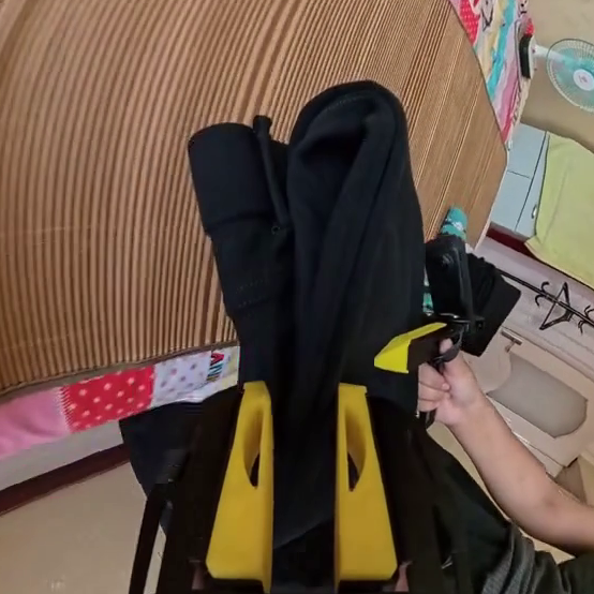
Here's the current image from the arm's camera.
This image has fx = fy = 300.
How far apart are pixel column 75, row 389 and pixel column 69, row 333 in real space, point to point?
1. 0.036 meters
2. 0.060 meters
2

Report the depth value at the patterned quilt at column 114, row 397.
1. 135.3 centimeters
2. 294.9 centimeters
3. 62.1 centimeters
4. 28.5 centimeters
4

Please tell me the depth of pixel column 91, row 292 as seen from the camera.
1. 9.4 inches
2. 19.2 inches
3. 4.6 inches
1

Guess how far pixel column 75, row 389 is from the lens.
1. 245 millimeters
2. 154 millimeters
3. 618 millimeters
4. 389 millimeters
1

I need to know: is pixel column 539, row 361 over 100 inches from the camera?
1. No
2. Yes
1

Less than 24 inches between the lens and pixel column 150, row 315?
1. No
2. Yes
2

